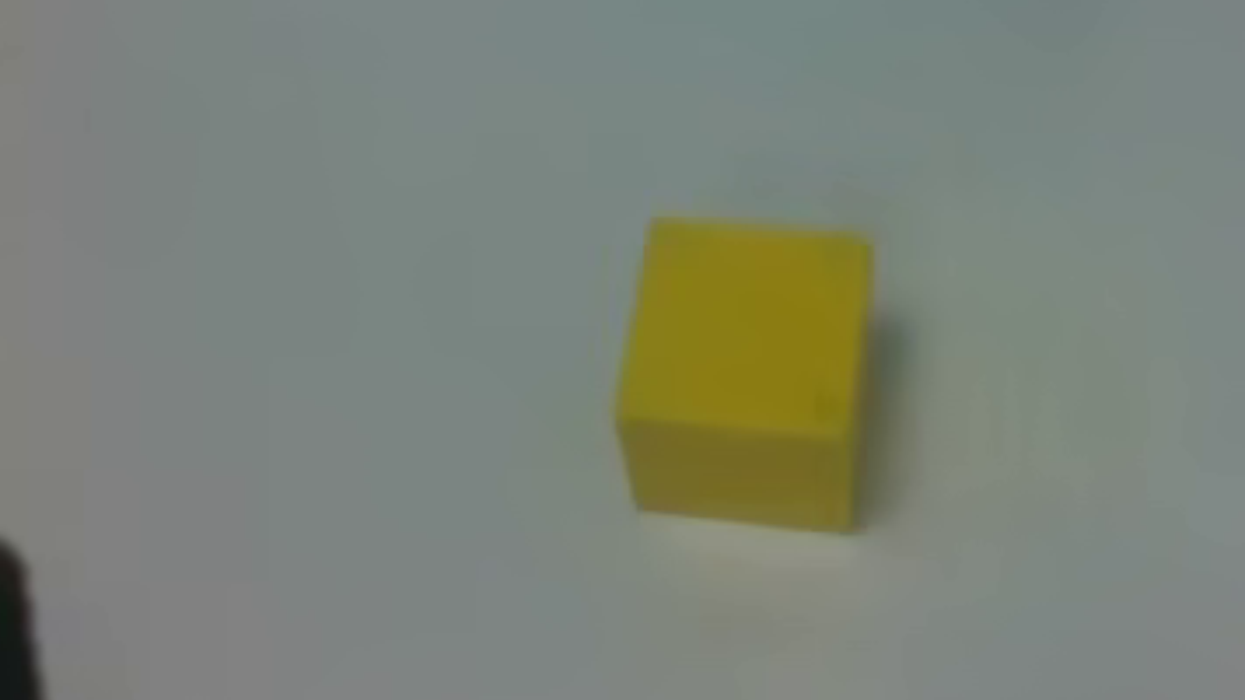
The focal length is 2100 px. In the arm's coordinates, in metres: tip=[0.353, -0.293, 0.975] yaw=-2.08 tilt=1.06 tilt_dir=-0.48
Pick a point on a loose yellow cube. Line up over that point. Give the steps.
Loose yellow cube: pixel (743, 365)
Where the gripper would land: below the image
Offset right in the image ≈ -0.006 m
Offset up in the image ≈ 0.116 m
Image right, in the arm's axes = (cos(yaw), sin(yaw)) = (cos(-2.08), sin(-2.08)) = (-0.487, -0.873)
Image up, in the arm's axes = (-sin(yaw), cos(yaw)) = (0.873, -0.487)
Move = offset right · image right + offset up · image up = -0.006 · (-0.487, -0.873) + 0.116 · (0.873, -0.487) = (0.104, -0.051) m
Goal = tip + move = (0.353, -0.293) + (0.104, -0.051) = (0.457, -0.344) m
Distance to move = √(0.104² + (-0.051)²) = 0.116 m
Lined up already (within 0.02 m)? 0.116 ≥ 0.02, so no
